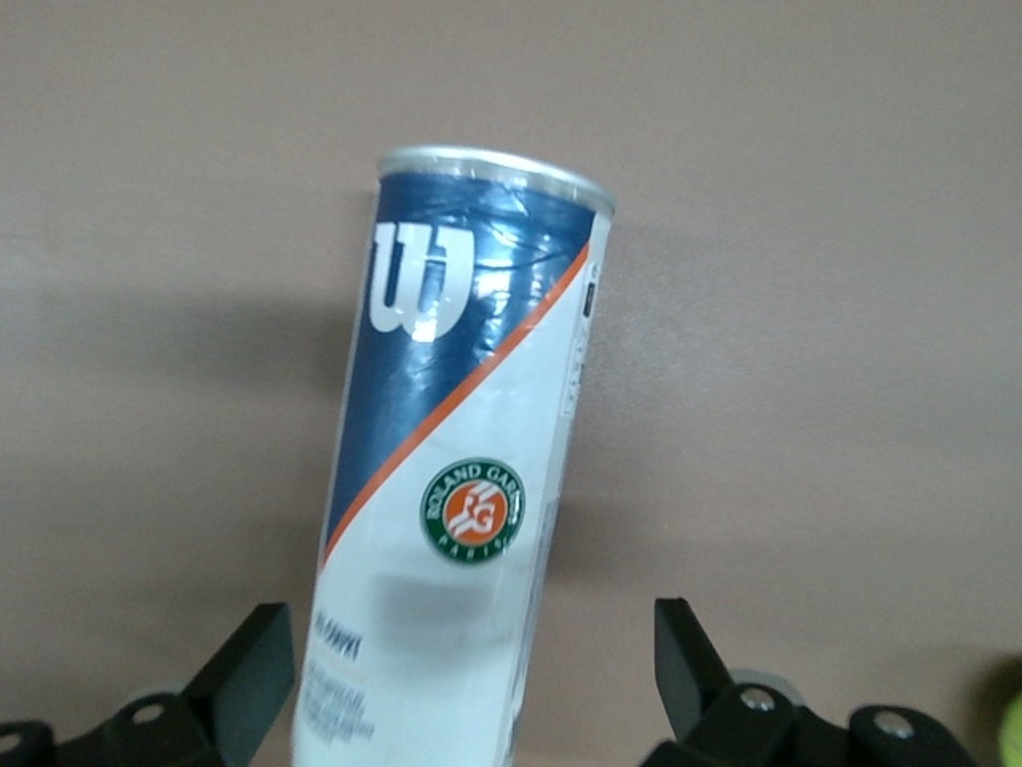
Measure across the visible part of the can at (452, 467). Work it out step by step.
True size ≈ 6.4 cm
Opposite edges: (336, 449), (559, 484)
Size in pixels = √((559 − 336)² + (484 − 449)²) = 226 px
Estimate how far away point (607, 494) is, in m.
0.24
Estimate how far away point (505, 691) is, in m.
0.18
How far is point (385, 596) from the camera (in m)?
0.16
